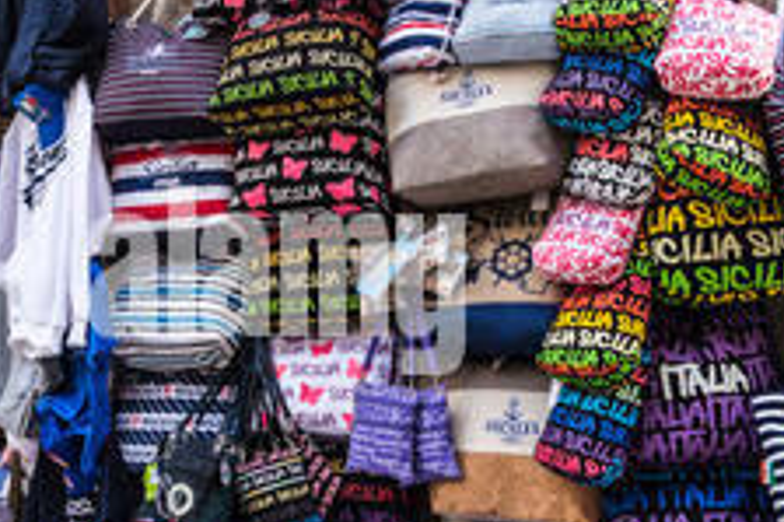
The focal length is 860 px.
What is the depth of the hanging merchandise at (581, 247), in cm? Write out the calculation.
Opposite edges: (534, 244), (634, 244)
Real span ≈ 26.6 cm
Span in the image = 634 − 534 = 100 px
Distance from the camera = focal length × real span ÷ span in the image = 860 × 26.6 ÷ 100 = 228.8 cm
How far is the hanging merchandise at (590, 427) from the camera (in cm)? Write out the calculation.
Opposite edges: (538, 462), (644, 367)
Real span ≈ 36.9 cm
Span in the image = √((644 − 538)² + (462 − 367)²) = 142 px
Distance from the camera = focal length × real span ÷ span in the image = 860 × 36.9 ÷ 142 = 223.5 cm
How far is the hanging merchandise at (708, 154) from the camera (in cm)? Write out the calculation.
Opposite edges: (656, 155), (770, 155)
Real span ≈ 28.4 cm
Span in the image = 770 − 656 = 114 px
Distance from the camera = focal length × real span ÷ span in the image = 860 × 28.4 ÷ 114 = 214.2 cm
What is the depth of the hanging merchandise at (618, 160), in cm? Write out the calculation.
Opposite edges: (647, 101), (647, 204)
Real span ≈ 27.0 cm
Span in the image = 204 − 101 = 103 px
Distance from the camera = focal length × real span ÷ span in the image = 860 × 27.0 ÷ 103 = 225.4 cm
